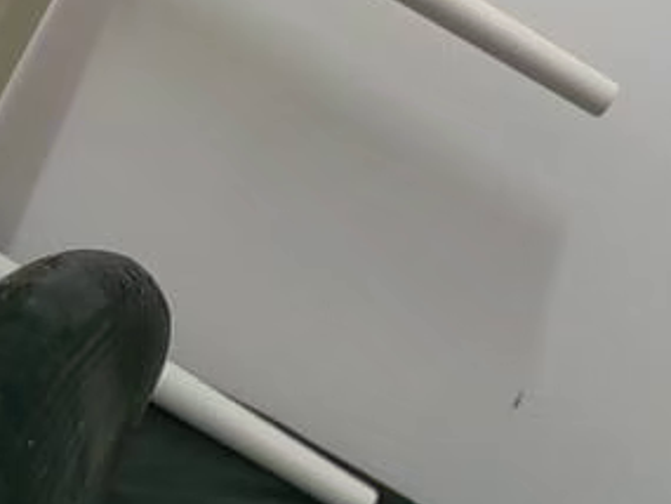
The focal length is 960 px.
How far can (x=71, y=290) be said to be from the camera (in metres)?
0.08

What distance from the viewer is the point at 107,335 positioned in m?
0.08

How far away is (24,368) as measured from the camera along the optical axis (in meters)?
0.07

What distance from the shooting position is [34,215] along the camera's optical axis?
0.80m

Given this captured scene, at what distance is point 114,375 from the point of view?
8.5cm

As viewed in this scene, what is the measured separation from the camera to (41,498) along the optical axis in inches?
2.75

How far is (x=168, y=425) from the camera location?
2.298 ft

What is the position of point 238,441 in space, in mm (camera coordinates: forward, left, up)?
(686, 68, -132)

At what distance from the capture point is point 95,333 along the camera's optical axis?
81 mm

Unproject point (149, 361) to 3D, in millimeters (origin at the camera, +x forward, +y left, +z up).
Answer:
(97, 19, -11)

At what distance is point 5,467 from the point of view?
6.5 cm

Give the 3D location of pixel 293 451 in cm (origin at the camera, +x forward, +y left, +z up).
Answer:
(69.9, 3.0, -14.1)

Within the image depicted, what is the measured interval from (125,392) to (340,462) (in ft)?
2.33
